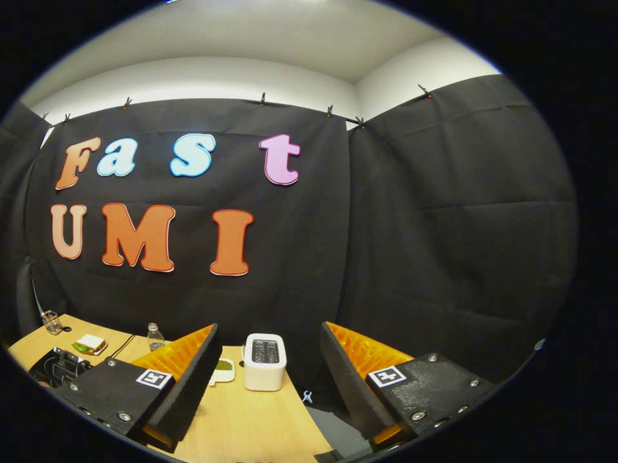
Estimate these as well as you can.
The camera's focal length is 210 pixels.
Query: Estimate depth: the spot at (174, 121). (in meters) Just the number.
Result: 0.704
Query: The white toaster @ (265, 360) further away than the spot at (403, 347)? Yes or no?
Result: no
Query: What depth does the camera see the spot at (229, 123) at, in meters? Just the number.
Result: 0.791
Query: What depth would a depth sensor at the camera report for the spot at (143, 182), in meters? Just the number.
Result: 0.644
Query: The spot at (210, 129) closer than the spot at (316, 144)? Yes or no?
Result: yes
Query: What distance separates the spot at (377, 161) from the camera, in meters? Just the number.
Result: 0.883
